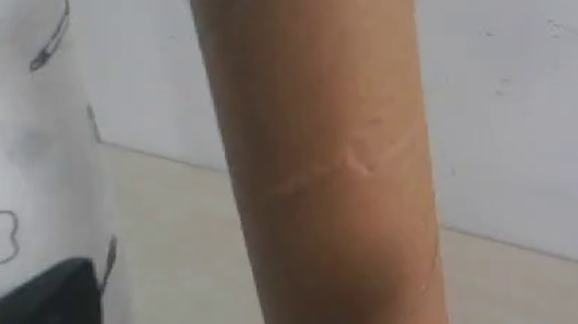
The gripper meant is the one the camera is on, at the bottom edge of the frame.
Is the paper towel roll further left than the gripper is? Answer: Yep
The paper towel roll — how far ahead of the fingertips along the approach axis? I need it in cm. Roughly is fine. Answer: 11 cm
